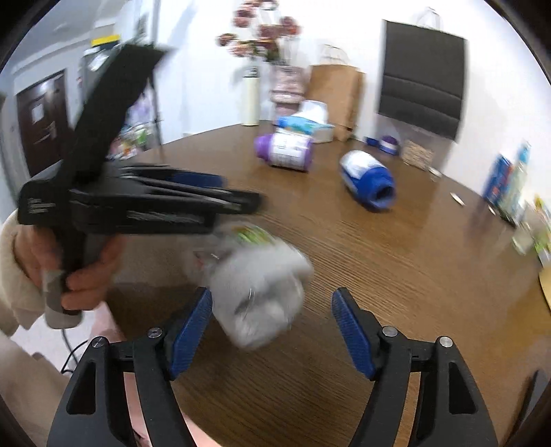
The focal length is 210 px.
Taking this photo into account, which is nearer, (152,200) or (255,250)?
(152,200)

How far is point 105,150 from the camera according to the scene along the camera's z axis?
0.236ft

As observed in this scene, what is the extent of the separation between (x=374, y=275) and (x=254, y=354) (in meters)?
0.14

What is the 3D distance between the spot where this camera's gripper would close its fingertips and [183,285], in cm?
9.4

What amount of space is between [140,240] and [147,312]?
4.05 inches

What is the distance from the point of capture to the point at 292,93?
0.62 metres

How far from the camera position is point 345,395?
0.11 meters

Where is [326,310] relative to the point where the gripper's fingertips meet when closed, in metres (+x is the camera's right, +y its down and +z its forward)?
(0.044, 0.027, 0.034)

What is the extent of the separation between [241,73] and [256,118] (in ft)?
1.18

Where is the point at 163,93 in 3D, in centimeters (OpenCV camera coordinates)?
(-84.7, -109.6, 121.8)

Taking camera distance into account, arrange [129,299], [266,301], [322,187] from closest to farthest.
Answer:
[266,301], [129,299], [322,187]

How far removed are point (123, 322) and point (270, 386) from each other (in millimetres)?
131

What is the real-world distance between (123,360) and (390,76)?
695 millimetres

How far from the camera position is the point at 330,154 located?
1.554ft

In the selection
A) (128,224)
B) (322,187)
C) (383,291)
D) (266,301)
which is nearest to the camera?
(128,224)

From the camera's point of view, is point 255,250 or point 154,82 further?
point 154,82

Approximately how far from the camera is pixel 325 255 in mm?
213

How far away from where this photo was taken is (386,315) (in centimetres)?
15.7

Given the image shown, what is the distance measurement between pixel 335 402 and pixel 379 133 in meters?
0.75

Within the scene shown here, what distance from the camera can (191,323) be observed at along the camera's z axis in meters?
0.08

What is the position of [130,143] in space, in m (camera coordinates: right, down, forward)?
(-1.296, -0.828, 1.489)

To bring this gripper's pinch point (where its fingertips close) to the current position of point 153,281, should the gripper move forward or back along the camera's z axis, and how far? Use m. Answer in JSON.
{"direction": "forward", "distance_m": 0.046}

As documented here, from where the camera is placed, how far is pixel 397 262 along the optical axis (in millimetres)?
206

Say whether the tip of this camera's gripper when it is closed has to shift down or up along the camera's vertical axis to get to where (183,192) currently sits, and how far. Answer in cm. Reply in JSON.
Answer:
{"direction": "up", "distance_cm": 6.0}

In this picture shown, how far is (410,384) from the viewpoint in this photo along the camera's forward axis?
10.4cm

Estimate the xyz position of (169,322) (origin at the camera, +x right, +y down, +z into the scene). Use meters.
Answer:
(-0.044, 0.038, 0.077)

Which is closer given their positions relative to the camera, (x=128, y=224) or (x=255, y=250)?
(x=128, y=224)
